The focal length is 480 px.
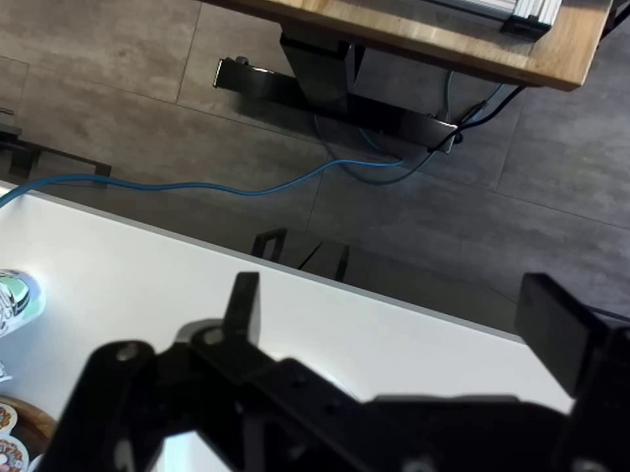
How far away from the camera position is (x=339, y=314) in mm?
480

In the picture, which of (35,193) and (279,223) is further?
(279,223)

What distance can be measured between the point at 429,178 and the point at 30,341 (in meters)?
1.138

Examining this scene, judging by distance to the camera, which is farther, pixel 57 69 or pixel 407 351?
pixel 57 69

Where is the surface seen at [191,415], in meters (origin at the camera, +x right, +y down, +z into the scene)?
(-0.030, 0.043, 0.114)

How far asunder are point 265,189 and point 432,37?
0.961 metres

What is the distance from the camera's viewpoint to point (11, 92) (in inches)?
58.24

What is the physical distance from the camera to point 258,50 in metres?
1.404

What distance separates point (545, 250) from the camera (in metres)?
1.397

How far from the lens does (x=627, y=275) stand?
1386mm

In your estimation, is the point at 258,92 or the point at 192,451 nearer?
the point at 192,451

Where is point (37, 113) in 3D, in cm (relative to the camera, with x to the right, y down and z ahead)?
(-86.9, -38.3, 147.6)

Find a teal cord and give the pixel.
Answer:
(77, 177)

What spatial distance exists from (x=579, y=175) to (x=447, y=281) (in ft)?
1.534

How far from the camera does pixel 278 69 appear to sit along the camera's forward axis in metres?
1.402

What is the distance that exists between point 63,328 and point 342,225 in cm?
100.4

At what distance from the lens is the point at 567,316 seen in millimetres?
134

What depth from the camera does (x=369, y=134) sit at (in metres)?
1.403
